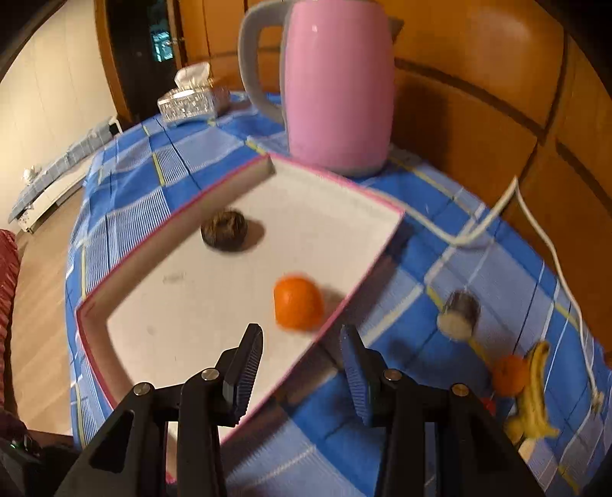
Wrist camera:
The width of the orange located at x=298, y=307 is 4 cm.
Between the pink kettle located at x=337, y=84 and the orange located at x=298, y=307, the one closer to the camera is the orange.
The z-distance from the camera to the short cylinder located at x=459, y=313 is 15 cm.
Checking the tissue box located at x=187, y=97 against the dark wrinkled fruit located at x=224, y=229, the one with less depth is the dark wrinkled fruit.
